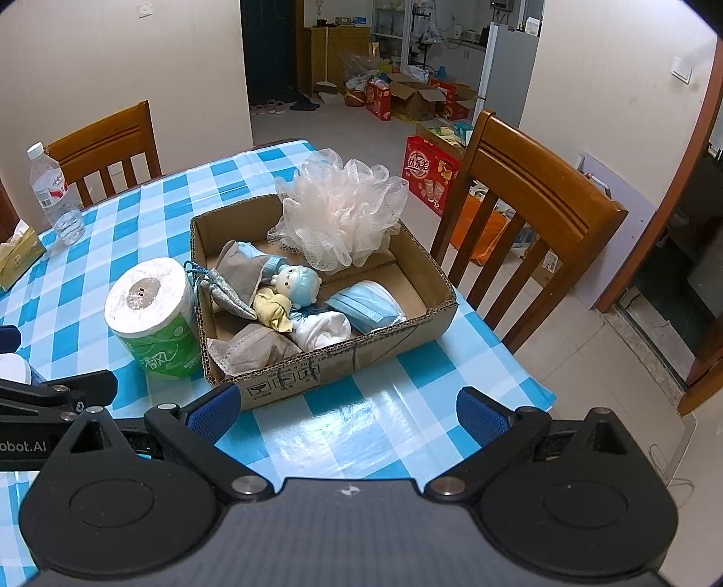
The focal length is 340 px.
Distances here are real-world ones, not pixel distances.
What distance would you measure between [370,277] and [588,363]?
4.427 feet

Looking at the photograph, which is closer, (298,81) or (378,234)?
(378,234)

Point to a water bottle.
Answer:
(54, 196)

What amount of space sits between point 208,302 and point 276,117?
3140mm

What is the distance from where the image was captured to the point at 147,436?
79 millimetres

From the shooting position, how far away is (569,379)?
1186mm

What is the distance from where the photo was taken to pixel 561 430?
7.8 centimetres

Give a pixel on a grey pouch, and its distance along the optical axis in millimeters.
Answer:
[239, 275], 367 millimeters

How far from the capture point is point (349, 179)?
14.13 inches

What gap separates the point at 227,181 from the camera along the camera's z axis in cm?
61.1

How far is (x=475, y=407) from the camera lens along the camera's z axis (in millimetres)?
116

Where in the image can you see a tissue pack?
(17, 252)

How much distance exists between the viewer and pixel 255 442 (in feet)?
1.016

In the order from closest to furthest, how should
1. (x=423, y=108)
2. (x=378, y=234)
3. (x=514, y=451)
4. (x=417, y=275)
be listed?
(x=514, y=451) < (x=378, y=234) < (x=417, y=275) < (x=423, y=108)

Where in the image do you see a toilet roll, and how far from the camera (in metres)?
(153, 316), 0.278 metres

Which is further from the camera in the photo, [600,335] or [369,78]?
[369,78]

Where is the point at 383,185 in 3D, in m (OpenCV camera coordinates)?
(0.038, -0.142, 0.362)

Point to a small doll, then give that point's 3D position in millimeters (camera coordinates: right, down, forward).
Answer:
(294, 289), at (-61, -24, 364)

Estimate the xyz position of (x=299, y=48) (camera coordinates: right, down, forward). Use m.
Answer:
(-0.582, -2.992, 2.950)

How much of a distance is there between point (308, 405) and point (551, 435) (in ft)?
0.937

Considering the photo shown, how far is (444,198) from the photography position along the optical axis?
5.701ft

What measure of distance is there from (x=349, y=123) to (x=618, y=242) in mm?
2449

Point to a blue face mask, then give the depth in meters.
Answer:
(366, 302), 0.363 meters
